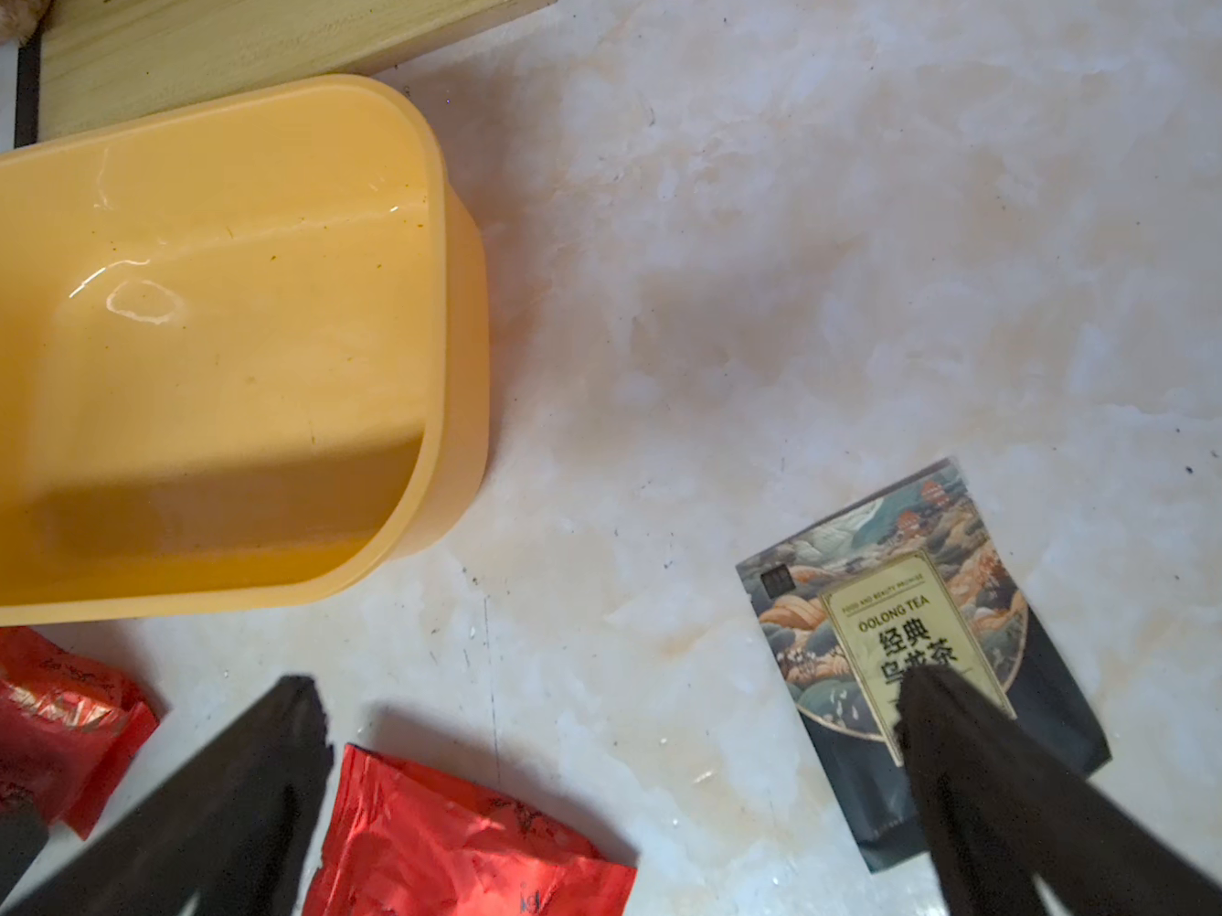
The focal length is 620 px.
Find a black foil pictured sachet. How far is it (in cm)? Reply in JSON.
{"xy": [898, 559], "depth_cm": 20.5}
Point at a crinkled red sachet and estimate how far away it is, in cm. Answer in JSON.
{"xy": [441, 853], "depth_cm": 20.1}
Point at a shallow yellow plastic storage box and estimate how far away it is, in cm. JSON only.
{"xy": [161, 411], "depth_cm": 28.1}
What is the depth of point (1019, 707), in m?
0.19
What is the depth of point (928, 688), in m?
0.09
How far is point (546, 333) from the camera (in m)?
0.25
